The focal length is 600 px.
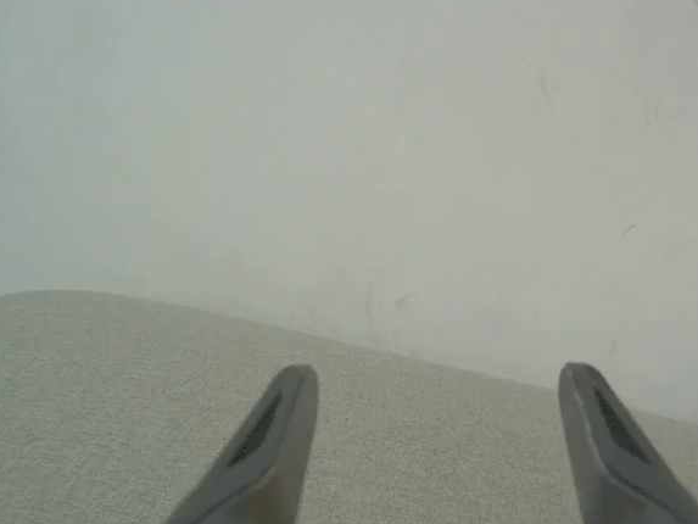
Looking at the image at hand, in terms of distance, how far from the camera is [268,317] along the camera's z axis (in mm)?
652

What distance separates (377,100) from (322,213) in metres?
0.121

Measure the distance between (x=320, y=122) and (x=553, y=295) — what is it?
277 mm

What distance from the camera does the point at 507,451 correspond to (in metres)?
0.358

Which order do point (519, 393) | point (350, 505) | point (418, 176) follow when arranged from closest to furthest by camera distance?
point (350, 505) < point (519, 393) < point (418, 176)

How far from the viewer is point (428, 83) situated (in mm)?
530

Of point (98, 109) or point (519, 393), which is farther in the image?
point (98, 109)

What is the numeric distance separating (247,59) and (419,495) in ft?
1.332

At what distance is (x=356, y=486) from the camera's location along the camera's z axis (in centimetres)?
31.4

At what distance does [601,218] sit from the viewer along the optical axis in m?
0.542

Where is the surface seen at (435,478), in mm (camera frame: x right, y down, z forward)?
(47, 120, 327)

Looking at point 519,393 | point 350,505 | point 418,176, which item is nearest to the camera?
point 350,505

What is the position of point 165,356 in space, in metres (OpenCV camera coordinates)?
(-0.123, 0.065, 0.434)

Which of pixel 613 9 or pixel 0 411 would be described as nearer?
pixel 0 411

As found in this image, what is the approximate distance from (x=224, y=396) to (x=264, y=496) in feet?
1.055

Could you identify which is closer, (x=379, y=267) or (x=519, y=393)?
(x=519, y=393)

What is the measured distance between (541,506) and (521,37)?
376 mm

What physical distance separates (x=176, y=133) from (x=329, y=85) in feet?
0.502

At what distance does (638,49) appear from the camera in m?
0.482

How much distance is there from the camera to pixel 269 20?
21.23 inches

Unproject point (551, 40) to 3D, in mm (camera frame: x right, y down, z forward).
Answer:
(168, -186, 494)

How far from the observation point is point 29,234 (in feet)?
2.206

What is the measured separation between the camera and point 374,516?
29.3 cm
